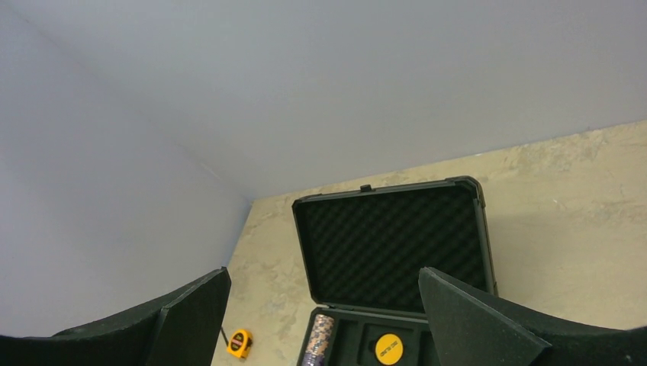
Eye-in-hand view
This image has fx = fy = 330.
<question>Is the separation between the lid and the tool tip below 800 millimeters? Format: JSON</question>
<answer>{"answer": true}</answer>
